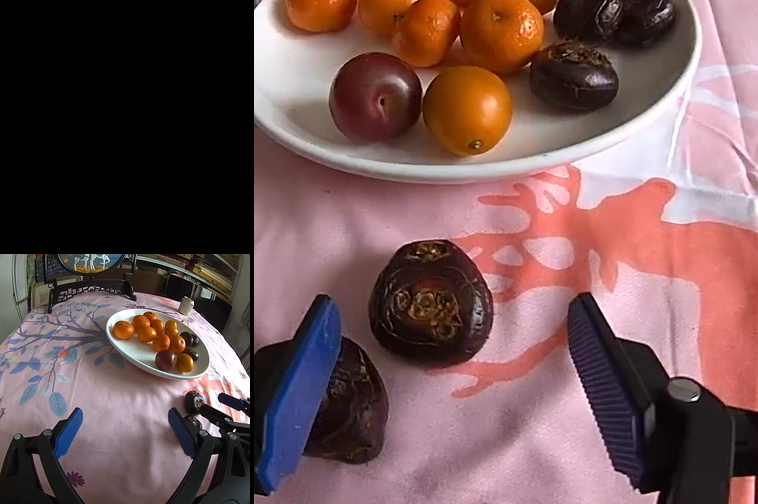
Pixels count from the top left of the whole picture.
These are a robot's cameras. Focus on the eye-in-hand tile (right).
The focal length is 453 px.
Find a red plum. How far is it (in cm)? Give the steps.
Location: (375, 96)
Opposite edges: (329, 97), (422, 97)
Apparent size = 422 - 329 = 93 px
True size ≈ 3.9 cm
Depth = focal length × true size / apparent size = 453 × 3.9 / 93 = 19.0 cm
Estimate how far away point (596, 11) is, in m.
0.20
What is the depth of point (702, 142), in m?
0.19
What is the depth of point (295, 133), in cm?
17.9
